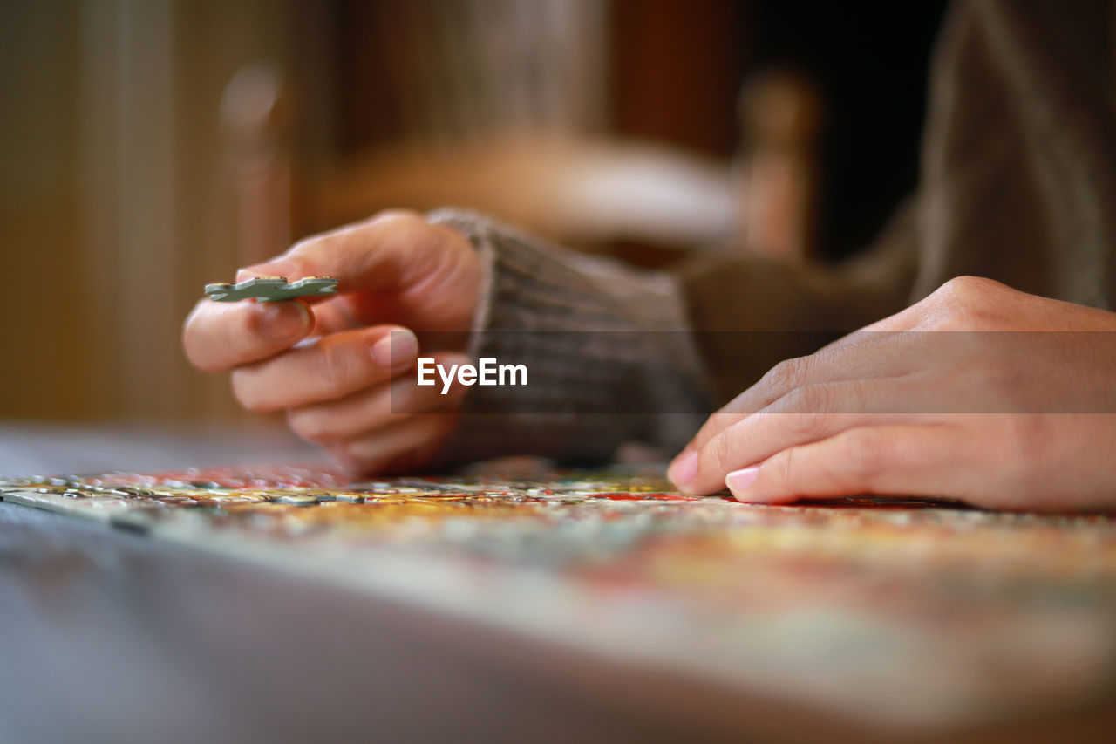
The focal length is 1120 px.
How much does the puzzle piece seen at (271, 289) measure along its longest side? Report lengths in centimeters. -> 4.2
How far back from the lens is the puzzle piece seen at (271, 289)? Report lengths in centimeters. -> 36.0
